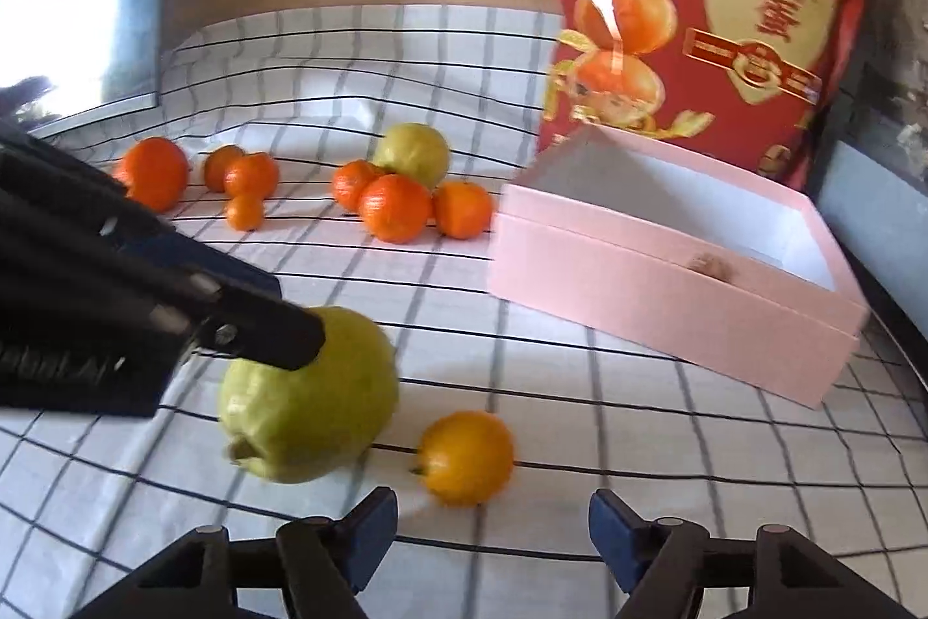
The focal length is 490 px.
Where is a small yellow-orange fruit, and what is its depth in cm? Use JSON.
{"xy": [465, 459], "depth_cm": 15.6}
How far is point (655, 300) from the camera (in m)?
0.230
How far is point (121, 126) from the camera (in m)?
0.406
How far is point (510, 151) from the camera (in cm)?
43.5
